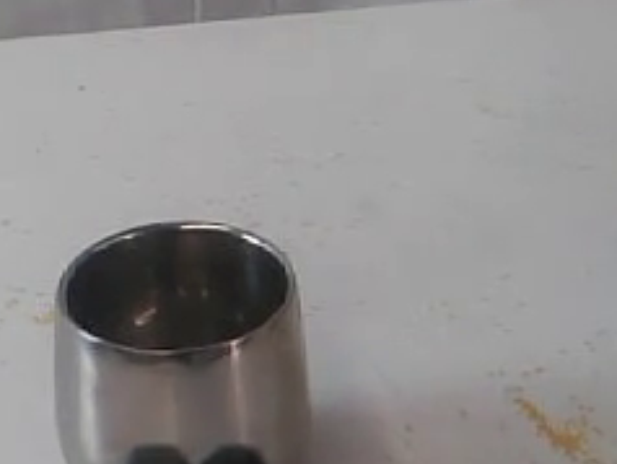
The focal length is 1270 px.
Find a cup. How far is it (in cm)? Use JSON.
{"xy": [177, 314], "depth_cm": 38.6}
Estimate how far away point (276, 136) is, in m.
0.596
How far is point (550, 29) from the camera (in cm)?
68.5
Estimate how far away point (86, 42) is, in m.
0.719
